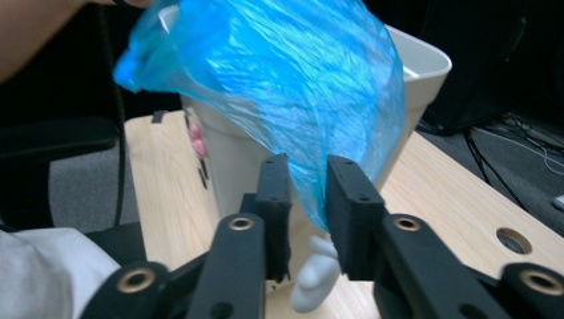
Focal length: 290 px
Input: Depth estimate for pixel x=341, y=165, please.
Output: 9.4 cm
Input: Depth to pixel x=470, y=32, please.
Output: 142.5 cm
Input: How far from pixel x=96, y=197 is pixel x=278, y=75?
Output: 134.9 cm
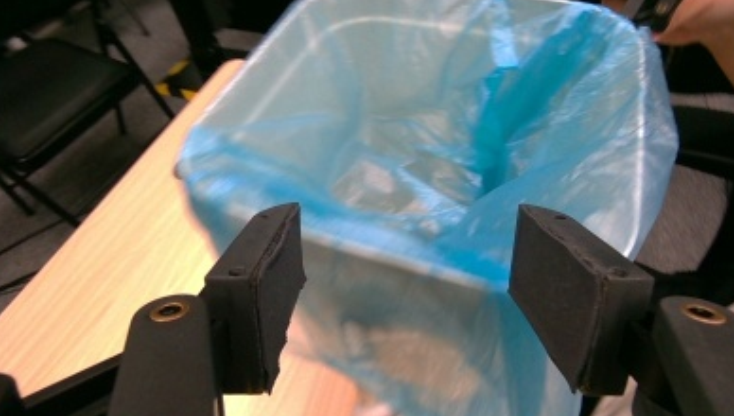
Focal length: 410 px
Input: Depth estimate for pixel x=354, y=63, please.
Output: 25.9 cm
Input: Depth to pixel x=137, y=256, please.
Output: 49.7 cm
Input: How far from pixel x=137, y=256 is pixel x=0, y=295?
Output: 109.0 cm
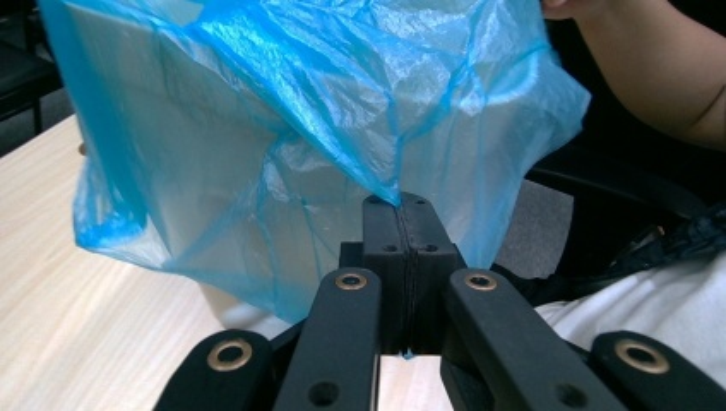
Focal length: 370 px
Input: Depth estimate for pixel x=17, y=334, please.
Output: 32.5 cm
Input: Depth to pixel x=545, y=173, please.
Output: 46.5 cm
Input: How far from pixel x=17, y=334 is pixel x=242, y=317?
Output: 19.0 cm
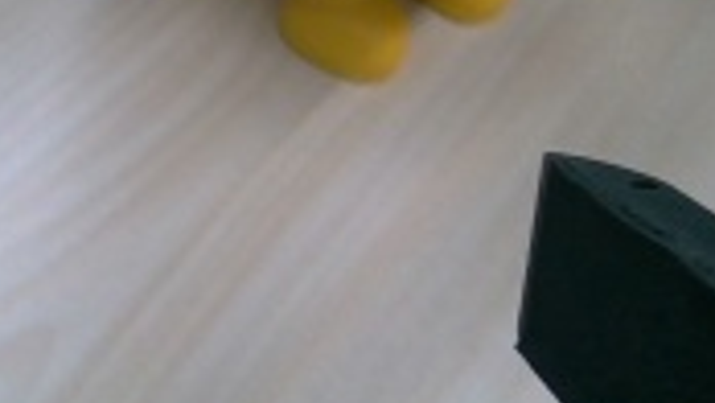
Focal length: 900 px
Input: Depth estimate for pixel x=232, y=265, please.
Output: 25.9 cm
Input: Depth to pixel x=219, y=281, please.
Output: 25.5 cm
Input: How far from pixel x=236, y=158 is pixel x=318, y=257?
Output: 4.1 cm
